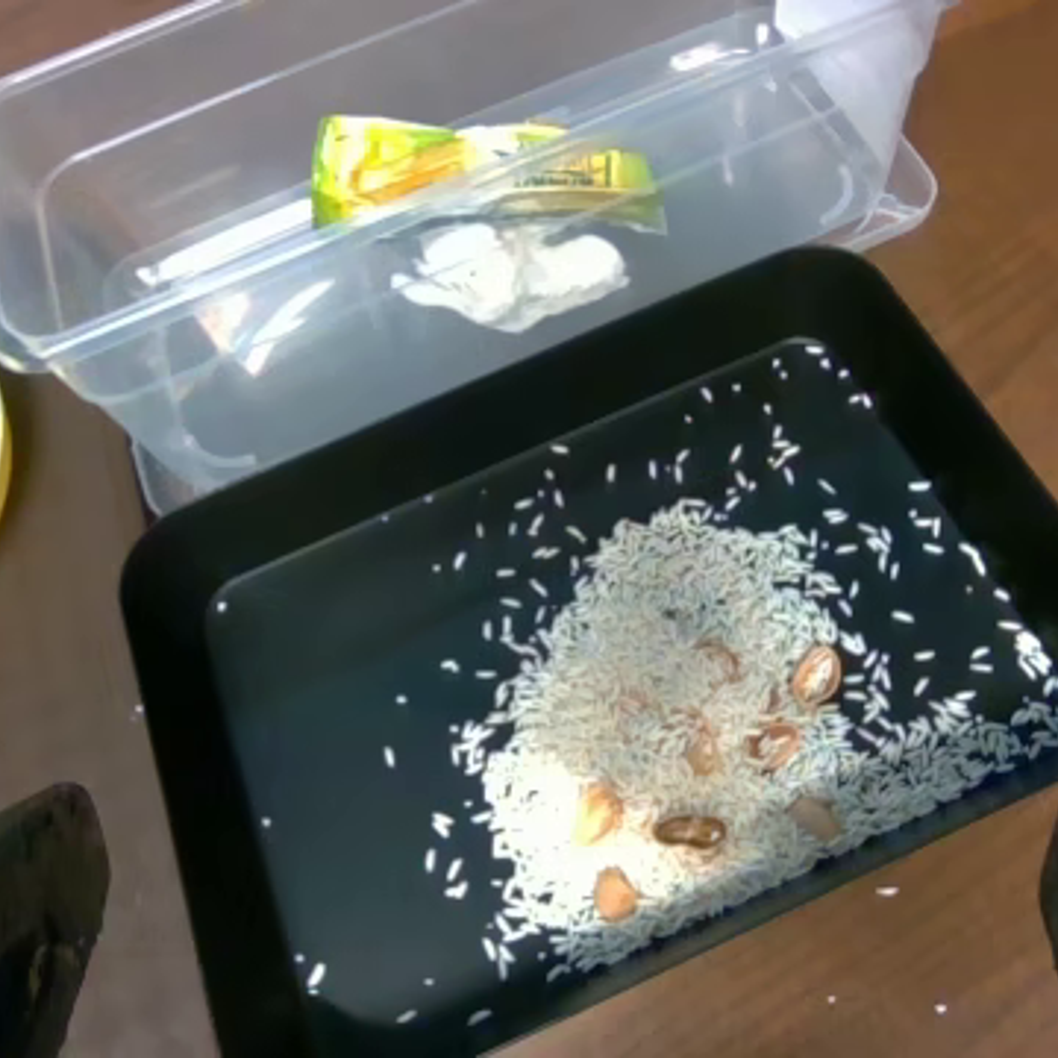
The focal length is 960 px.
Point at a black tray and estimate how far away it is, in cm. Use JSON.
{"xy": [298, 615], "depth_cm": 32.7}
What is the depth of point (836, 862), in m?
0.27
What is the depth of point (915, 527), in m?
0.31
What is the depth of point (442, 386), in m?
0.35
